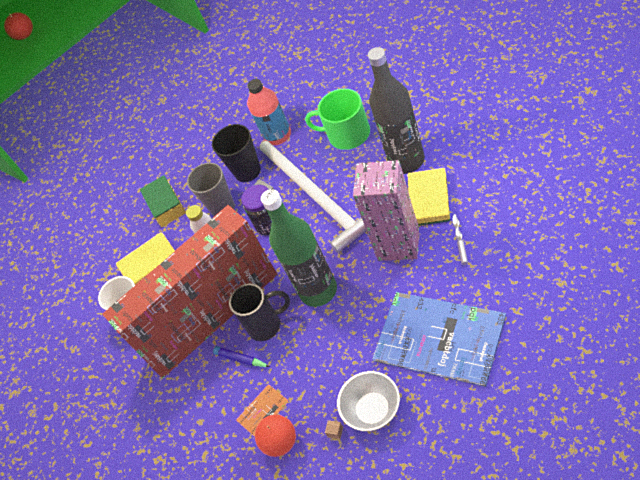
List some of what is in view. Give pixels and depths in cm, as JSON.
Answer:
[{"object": "mug", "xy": [340, 110], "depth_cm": 185.1}, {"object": "box", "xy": [190, 291], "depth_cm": 154.4}]

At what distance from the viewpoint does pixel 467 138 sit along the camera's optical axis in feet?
5.763

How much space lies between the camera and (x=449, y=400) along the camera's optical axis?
145.7cm

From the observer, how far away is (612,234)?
1.550 m

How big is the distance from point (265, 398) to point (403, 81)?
0.770m

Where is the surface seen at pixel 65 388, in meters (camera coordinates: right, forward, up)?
(-0.493, 1.674, -0.287)

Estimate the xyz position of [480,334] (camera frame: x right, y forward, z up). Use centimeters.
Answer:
(27.8, 149.9, -16.4)

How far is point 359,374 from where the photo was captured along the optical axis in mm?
1487

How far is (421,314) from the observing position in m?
1.550

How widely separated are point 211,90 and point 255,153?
30.7 cm

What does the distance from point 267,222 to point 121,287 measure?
12.30 inches

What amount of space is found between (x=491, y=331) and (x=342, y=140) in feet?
1.762

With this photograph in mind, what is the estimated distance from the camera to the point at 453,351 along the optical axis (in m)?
1.494

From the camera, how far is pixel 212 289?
5.191 feet

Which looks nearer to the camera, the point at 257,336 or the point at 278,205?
the point at 278,205

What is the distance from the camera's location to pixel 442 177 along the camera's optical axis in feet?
5.535

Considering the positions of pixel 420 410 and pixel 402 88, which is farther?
pixel 402 88

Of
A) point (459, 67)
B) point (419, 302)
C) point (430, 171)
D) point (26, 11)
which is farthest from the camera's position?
point (26, 11)
